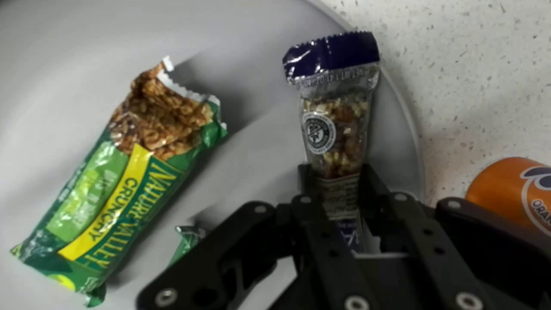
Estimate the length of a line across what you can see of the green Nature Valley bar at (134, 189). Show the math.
Actual span ~ 4.1 cm
Endpoints: (88, 154), (161, 210)
Span in pixels = sqrt((161 - 88)**2 + (210 - 154)**2) = 92 px
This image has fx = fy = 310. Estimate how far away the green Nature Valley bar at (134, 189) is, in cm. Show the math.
Distance from the camera = focal length * actual span / span in pixels = 310 * 4.1 / 92 = 13.8 cm
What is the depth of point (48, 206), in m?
0.166
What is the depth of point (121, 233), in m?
0.148
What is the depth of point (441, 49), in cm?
17.1
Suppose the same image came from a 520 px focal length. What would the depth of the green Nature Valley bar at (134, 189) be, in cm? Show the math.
Distance from the camera = focal length * actual span / span in pixels = 520 * 4.1 / 92 = 23.2 cm
